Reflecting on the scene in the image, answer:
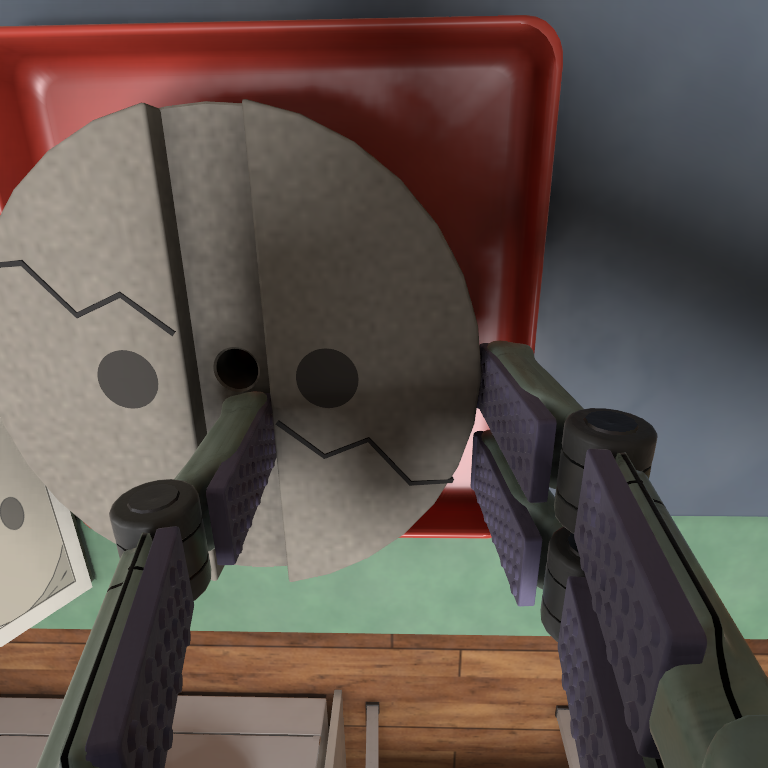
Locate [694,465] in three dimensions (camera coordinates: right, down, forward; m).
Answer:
(0.138, 0.036, 0.230)

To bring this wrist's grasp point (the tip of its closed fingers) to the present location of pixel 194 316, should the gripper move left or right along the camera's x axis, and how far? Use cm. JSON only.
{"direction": "left", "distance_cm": 4.8}

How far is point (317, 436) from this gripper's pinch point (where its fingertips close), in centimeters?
1.8

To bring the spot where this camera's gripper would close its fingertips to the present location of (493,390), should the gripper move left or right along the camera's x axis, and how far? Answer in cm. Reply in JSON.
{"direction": "right", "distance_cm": 2.7}

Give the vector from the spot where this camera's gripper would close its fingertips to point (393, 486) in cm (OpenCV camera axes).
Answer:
(0.4, 1.1, 1.2)

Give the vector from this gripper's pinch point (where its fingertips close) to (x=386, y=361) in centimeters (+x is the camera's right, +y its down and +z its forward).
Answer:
(0.2, -2.2, 0.0)

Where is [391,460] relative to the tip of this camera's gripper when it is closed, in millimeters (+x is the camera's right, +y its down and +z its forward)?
(4, 4, 9)

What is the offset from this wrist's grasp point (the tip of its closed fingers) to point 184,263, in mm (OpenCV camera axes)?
(-49, -47, 3)

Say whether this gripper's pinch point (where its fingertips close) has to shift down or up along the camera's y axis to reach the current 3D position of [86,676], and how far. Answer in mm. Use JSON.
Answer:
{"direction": "down", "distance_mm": 20}

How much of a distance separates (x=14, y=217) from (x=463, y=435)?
12.1cm

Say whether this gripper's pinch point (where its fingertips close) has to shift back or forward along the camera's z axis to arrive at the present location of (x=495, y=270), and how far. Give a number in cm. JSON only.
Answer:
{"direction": "forward", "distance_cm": 6.8}

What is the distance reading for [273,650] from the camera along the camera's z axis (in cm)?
132.4

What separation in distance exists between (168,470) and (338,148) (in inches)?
3.73

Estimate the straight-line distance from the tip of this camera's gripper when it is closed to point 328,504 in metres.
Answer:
0.03

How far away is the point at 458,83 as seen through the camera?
0.18m

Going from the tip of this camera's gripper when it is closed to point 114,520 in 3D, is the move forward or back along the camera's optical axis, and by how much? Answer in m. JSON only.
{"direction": "back", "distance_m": 0.041}

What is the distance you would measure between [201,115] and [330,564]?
0.399 ft

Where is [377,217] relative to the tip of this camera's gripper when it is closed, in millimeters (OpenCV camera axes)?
(0, -54, -11)

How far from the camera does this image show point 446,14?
0.17 m

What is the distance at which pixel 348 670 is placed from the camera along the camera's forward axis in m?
1.34
